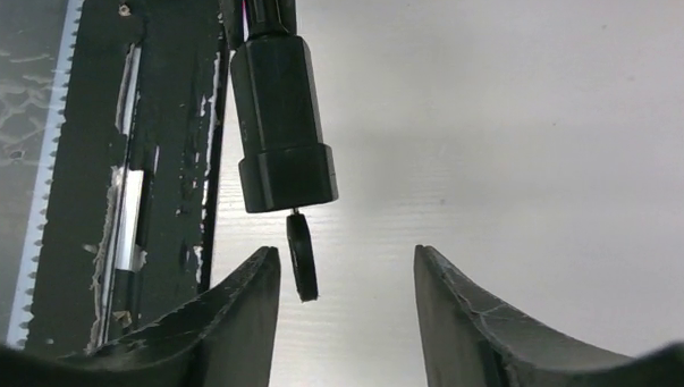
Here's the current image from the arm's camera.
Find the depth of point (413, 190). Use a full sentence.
Along the camera's viewing axis, point (413, 190) is 322 millimeters out.

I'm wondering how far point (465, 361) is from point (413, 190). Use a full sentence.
The 3D distance between point (413, 190) and point (465, 361) comes to 242 millimeters.

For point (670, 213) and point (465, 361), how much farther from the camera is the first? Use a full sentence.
The camera's distance to point (670, 213) is greater than its distance to point (465, 361) by 216 millimeters.

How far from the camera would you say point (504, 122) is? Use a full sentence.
In camera coordinates, point (504, 122) has a depth of 328 millimeters.

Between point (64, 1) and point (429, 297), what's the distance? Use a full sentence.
The straight-line distance between point (64, 1) and point (429, 297) is 406 millimeters.

